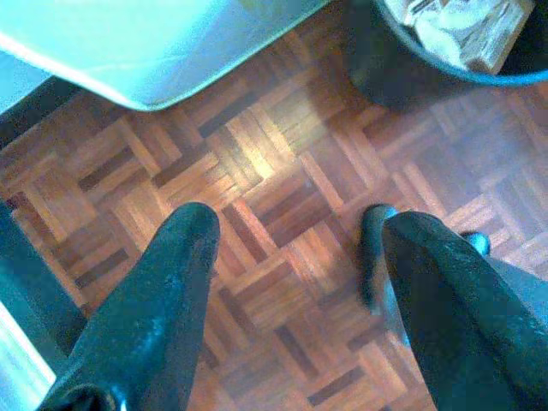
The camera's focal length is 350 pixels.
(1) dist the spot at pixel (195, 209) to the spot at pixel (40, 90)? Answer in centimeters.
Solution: 64.3
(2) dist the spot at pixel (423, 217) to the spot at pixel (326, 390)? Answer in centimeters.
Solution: 66.6
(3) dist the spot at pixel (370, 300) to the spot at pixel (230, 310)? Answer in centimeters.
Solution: 25.9
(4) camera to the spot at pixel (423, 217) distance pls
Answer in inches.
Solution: 3.6
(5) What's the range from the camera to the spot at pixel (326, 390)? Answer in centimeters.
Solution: 65.8
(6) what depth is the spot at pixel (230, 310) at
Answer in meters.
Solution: 0.645
